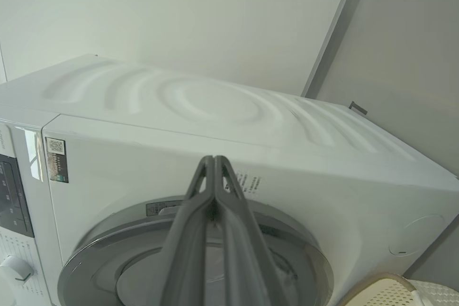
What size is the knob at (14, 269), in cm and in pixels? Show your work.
Real size ≈ 5.2 cm
Endpoints: (4, 259), (25, 280)
Apparent size = √((25 - 4)² + (280 - 259)²) = 30 px
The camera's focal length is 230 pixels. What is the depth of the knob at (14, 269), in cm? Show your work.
Depth = focal length · real size / apparent size = 230 · 5.2 / 30 = 39.9 cm
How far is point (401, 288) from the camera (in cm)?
38.3
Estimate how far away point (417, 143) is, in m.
0.53
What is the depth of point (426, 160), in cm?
45.5
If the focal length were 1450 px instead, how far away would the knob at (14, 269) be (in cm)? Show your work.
Depth = focal length · real size / apparent size = 1450 · 5.2 / 30 = 251.3 cm
